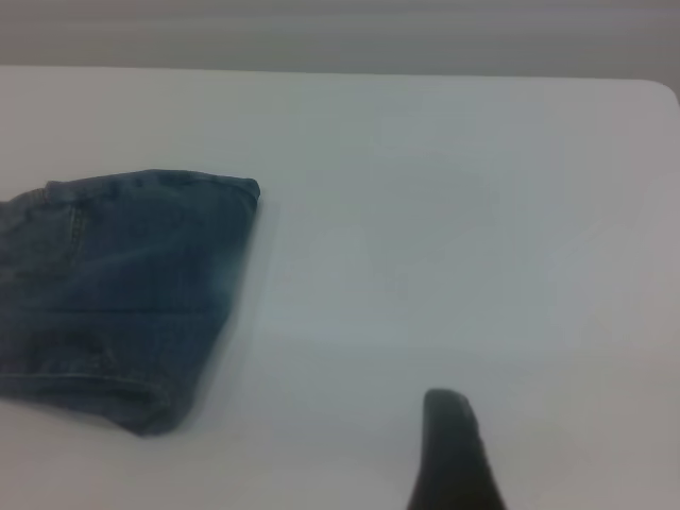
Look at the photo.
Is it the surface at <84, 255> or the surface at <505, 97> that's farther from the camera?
The surface at <505, 97>
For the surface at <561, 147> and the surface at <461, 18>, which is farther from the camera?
The surface at <461, 18>
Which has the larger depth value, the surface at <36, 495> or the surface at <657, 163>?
The surface at <657, 163>
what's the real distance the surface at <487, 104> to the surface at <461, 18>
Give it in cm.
13.7 centimeters
